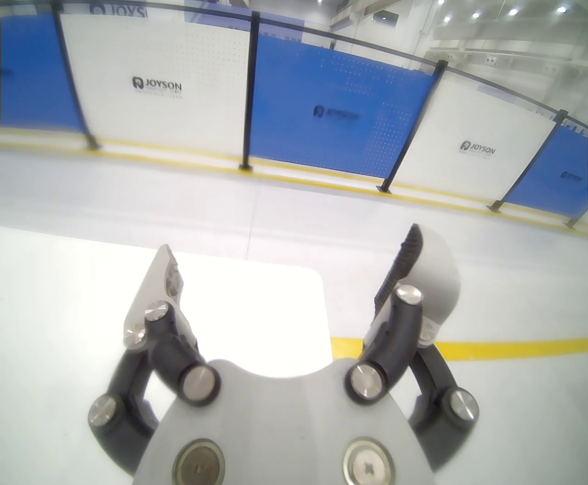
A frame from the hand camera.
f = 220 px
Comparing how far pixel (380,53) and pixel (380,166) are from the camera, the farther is pixel (380,166).
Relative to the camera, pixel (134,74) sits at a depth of 5.3ft.
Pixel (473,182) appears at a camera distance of 7.6ft.
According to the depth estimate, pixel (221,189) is 5.8ft from the camera.
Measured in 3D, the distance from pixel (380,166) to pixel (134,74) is 7.4ft.
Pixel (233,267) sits 1.5ft from the camera.
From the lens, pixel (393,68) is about 5.4ft away.
